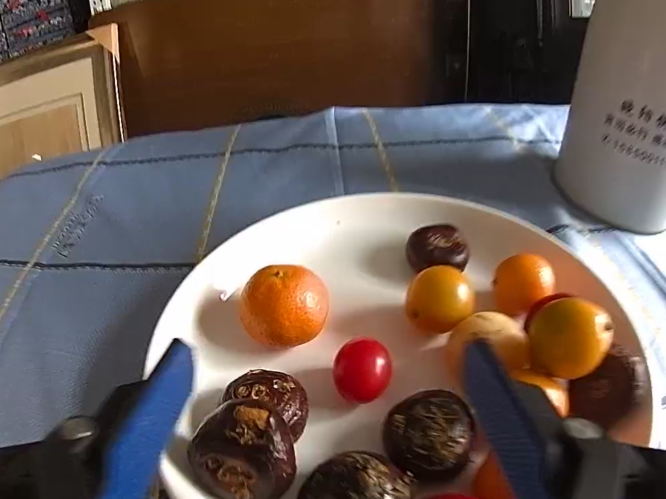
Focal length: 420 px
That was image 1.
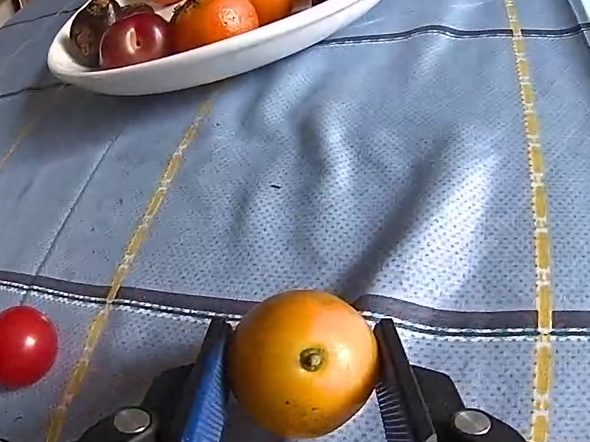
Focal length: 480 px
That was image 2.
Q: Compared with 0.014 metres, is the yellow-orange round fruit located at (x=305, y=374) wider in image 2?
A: Yep
